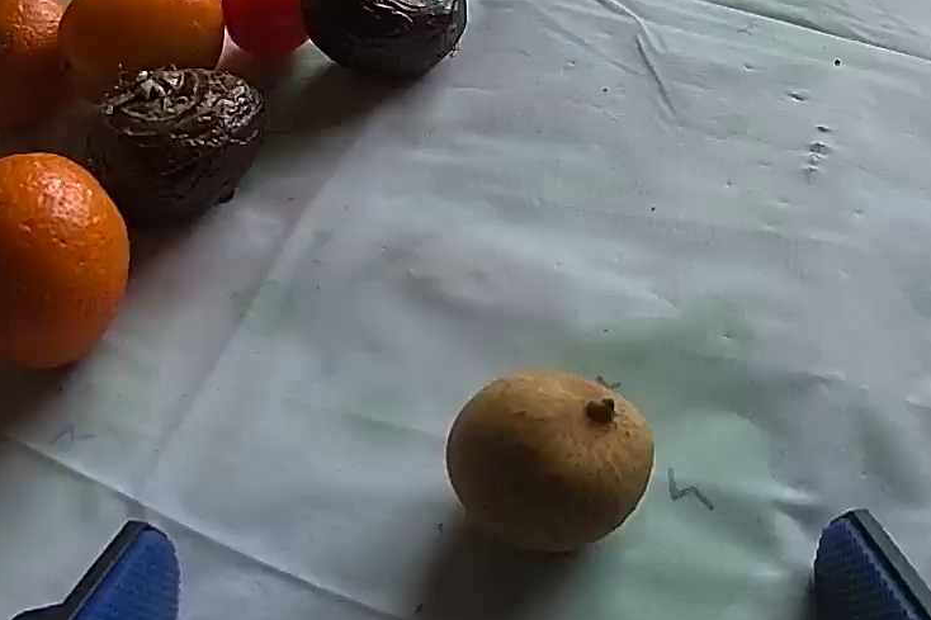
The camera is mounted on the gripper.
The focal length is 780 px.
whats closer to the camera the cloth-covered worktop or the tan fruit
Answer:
The tan fruit
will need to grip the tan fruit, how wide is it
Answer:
2.8 cm
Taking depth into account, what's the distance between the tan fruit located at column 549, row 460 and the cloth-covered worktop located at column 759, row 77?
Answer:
12.3 cm
